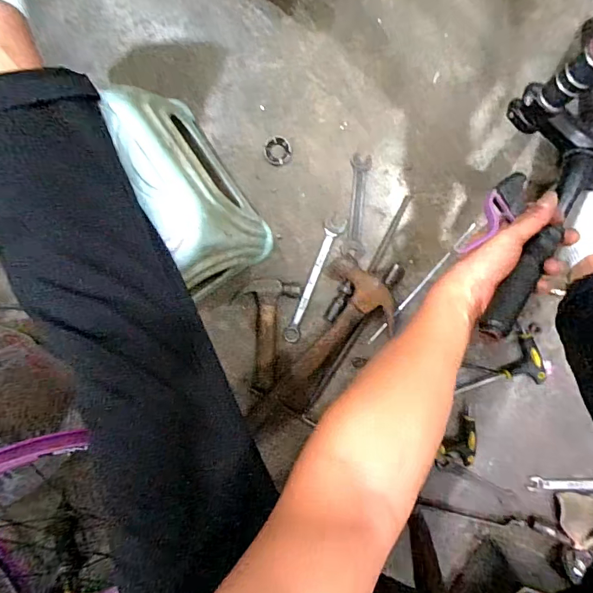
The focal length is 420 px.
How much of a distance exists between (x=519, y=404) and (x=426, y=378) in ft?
1.428

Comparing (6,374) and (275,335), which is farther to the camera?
(275,335)

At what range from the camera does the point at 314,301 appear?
66.4 centimetres

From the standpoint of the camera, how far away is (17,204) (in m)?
0.369

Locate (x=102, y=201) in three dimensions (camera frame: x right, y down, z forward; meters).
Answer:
(-0.192, -0.094, 0.410)

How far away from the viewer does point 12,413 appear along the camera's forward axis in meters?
0.520

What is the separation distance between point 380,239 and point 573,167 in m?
0.266

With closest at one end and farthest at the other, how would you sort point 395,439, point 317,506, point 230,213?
point 317,506
point 395,439
point 230,213

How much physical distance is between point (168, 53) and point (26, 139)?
338mm

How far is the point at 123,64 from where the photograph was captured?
0.632 m

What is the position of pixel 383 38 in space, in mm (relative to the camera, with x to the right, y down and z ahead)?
(130, -385, 621)

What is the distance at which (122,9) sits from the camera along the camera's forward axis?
2.049ft

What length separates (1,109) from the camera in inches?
15.02

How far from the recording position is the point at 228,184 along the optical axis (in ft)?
1.924

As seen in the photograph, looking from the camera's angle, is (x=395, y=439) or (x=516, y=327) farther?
(x=516, y=327)

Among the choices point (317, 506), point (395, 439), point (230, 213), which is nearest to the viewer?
point (317, 506)

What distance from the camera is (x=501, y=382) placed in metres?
0.677

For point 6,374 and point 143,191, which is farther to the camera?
point 6,374

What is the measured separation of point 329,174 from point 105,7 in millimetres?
418

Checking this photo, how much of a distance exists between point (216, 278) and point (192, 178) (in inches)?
6.91

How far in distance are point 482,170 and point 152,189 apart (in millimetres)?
488

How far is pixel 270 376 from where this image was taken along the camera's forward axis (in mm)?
671

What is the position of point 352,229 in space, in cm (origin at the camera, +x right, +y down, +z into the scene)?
(8.7, -10.5, 64.9)
